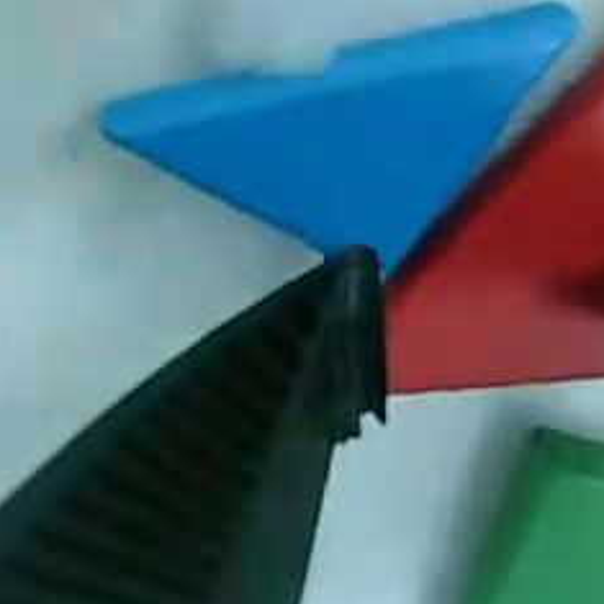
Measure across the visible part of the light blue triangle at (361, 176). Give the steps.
Physical size ~ 2.3 cm
Endpoints: (334, 53), (381, 264)
Size in pixels = sqrt((381 - 334)**2 + (264 - 53)**2) = 216 px
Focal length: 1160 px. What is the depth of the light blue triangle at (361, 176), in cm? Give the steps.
Distance = focal length * physical size / size in pixels = 1160 * 2.3 / 216 = 12.4 cm
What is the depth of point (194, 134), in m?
0.12
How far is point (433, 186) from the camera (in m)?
0.12
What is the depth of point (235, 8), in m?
0.12
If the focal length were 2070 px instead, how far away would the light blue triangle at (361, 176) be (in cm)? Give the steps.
Distance = focal length * physical size / size in pixels = 2070 * 2.3 / 216 = 22.0 cm
